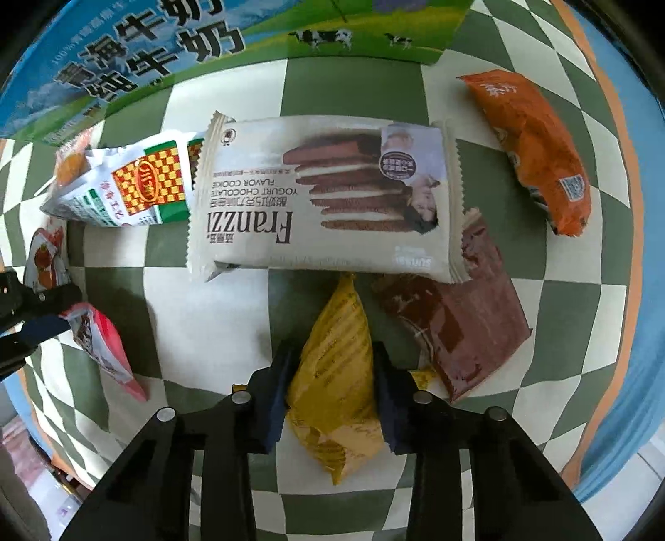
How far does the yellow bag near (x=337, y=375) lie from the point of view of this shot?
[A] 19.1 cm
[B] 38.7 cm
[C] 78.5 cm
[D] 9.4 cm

[D]

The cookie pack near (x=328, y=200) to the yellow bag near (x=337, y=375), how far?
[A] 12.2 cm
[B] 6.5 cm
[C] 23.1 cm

[B]

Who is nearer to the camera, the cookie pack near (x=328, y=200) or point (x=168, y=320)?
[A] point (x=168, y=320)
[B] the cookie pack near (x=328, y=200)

[B]

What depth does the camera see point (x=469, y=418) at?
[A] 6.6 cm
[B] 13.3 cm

[A]

